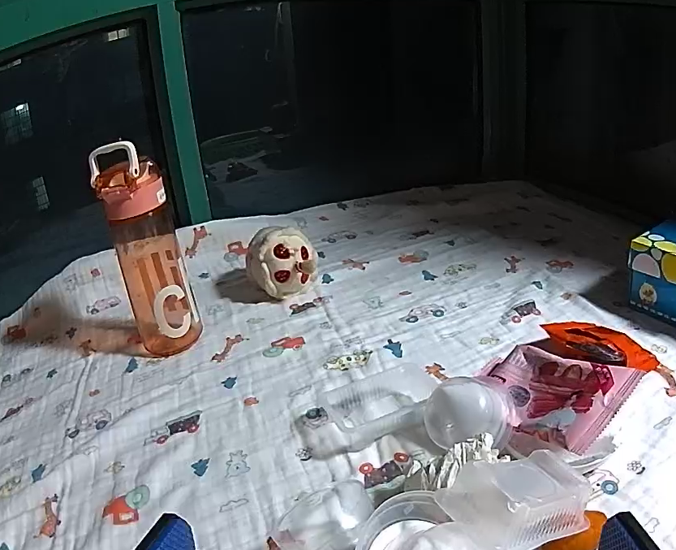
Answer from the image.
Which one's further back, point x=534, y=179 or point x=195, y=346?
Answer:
Point x=534, y=179.
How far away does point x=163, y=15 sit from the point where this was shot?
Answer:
61.3 centimetres.
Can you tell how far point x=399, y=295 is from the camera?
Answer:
59.0 centimetres.
